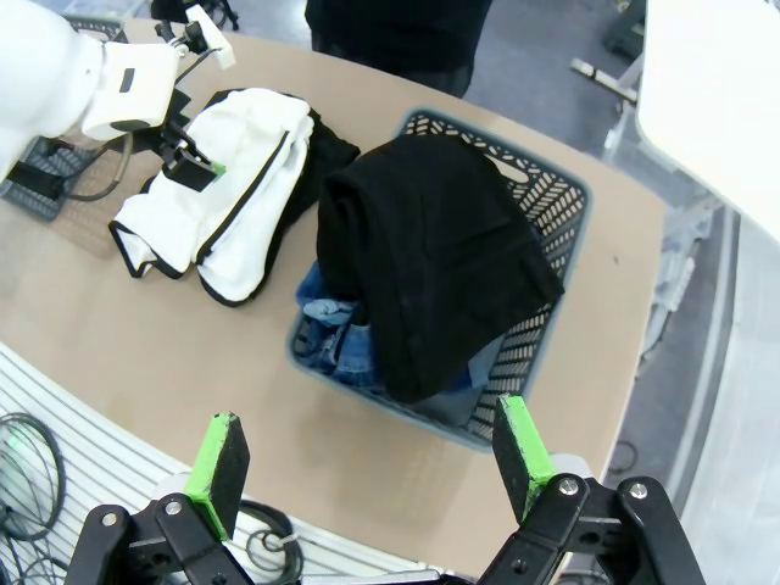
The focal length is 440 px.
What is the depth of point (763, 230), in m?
0.62
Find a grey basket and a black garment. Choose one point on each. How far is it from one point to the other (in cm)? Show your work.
Grey basket: pixel (553, 200), depth ≈ 48.9 cm
Black garment: pixel (427, 238), depth ≈ 36.7 cm
Difference across the image ≈ 17.5 cm
Depth difference = 48.9 - 36.7 = 12.2 cm
Total distance = sqrt(difference across the image^2 + depth difference^2) = sqrt(17.5^2 + 12.2^2) = 21.3 cm
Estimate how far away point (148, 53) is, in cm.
25.8
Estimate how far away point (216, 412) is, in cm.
48.7
